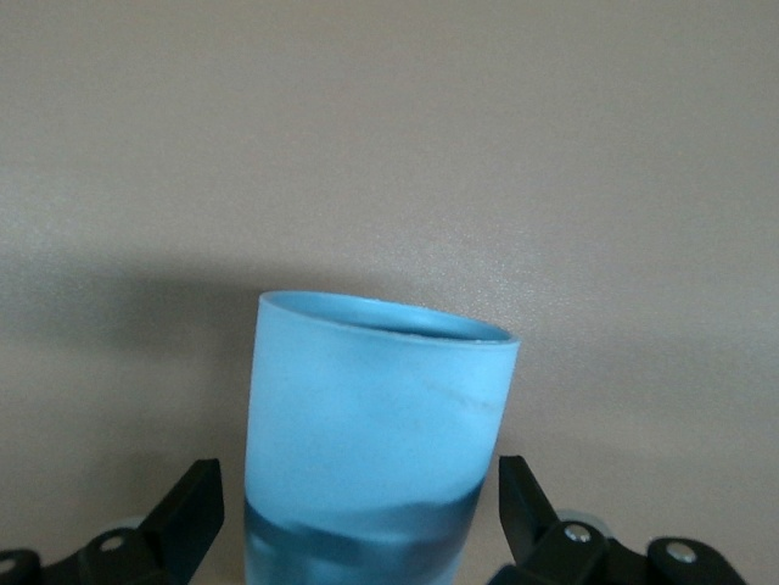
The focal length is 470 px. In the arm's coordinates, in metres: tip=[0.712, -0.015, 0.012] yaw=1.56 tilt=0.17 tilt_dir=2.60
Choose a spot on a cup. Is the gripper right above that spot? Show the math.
Cup: pixel (377, 402)
Going straight down, the gripper lands at: (361, 466)
Error right in the picture ≈ 0.003 m
Error up in the picture ≈ 0.034 m
Picture right, in the arm's axes = (cos(yaw), sin(yaw)) = (cos(1.56), sin(1.56)) = (0.011, 1.000)
Picture up, in the arm's axes = (-sin(yaw), cos(yaw)) = (-1.000, 0.011)
Move = error right * picture right + error up * picture up = 0.003 * (0.011, 1.000) + 0.034 * (-1.000, 0.011) = (-0.034, 0.003) m
Target = tip + move = (0.712, -0.015) + (-0.034, 0.003) = (0.678, -0.012) m
Distance to move = sqrt((-0.034)^2 + 0.003^2) = 0.034 m
Lined up (within 0.02 m)? 0.034 >= 0.02, so no
